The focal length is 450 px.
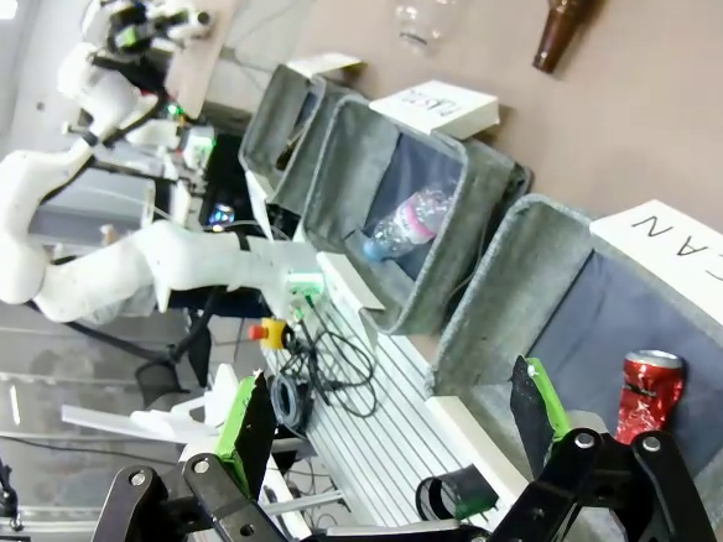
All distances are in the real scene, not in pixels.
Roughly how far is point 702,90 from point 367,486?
85.3 cm

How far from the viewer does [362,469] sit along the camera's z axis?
33.45 inches

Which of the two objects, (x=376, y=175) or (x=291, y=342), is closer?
(x=376, y=175)

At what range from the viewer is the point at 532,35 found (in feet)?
1.511

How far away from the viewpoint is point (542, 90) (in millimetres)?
448

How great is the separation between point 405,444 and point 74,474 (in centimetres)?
302.9

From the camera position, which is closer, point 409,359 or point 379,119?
point 379,119

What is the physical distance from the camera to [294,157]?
665mm

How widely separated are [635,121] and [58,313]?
90.8 cm

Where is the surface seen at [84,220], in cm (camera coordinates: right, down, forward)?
(-268.2, -48.5, 377.3)

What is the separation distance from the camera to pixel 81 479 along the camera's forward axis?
2543mm

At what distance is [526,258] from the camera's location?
395 millimetres

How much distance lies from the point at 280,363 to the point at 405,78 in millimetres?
784

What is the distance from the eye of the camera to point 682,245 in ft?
0.867

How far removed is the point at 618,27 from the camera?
0.369 meters

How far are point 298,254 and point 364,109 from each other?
0.471m

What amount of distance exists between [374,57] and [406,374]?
558mm

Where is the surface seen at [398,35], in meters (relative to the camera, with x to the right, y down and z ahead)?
(0.058, -0.392, 0.676)

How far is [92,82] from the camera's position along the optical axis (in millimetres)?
694

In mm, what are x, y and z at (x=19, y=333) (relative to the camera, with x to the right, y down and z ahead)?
(-3002, 538, 3103)

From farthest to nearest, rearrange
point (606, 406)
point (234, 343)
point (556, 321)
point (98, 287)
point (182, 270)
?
point (234, 343)
point (182, 270)
point (98, 287)
point (556, 321)
point (606, 406)

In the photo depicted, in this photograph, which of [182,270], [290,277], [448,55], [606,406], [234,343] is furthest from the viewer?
[234,343]
